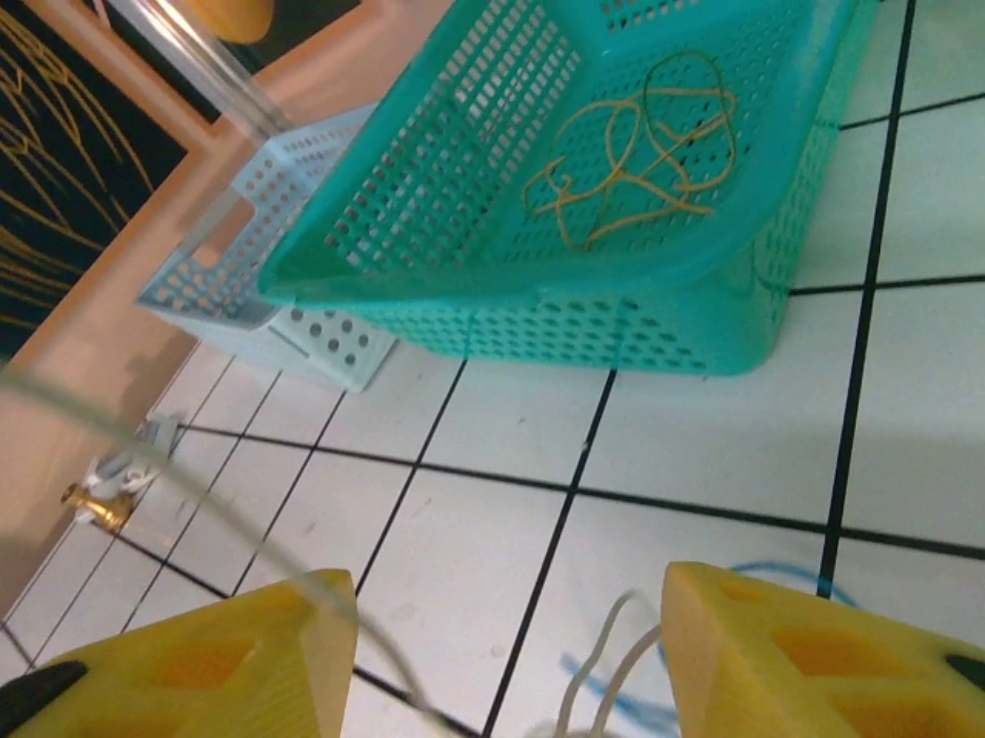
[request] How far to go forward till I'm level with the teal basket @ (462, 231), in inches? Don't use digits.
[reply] twelve inches
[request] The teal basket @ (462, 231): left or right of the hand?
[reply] left
